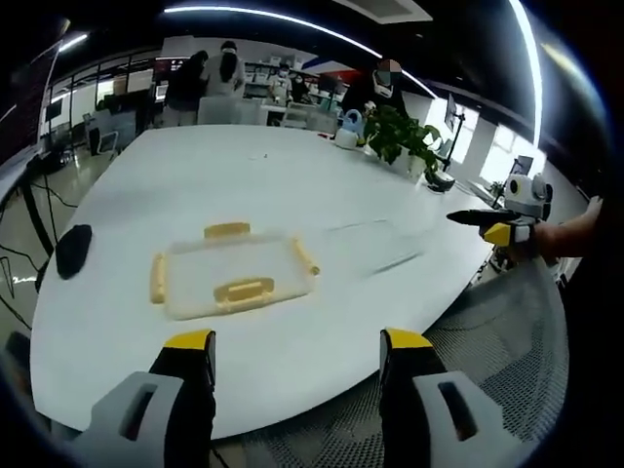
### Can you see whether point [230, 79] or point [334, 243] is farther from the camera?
point [230, 79]

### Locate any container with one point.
[232, 273]

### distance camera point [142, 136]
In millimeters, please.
640 mm

